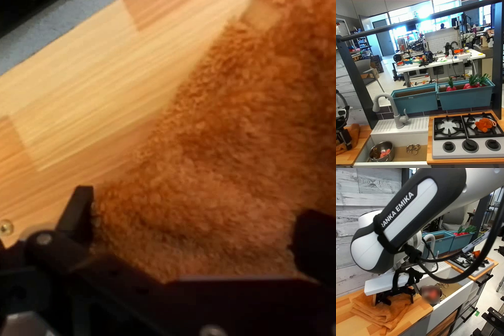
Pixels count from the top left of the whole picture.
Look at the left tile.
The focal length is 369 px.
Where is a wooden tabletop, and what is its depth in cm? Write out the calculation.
Position in the image: (76, 109)
Endpoints: (78, 25), (147, 130)
Apparent size = sqrt((147 - 78)^2 + (130 - 25)^2) = 126 px
Real size ≈ 5.3 cm
Distance = focal length * real size / apparent size = 369 * 5.3 / 126 = 15.5 cm
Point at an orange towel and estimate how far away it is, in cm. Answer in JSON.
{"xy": [237, 175], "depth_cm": 13.8}
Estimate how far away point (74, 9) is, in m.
0.74
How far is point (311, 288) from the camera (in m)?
0.09
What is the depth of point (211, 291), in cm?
8.9
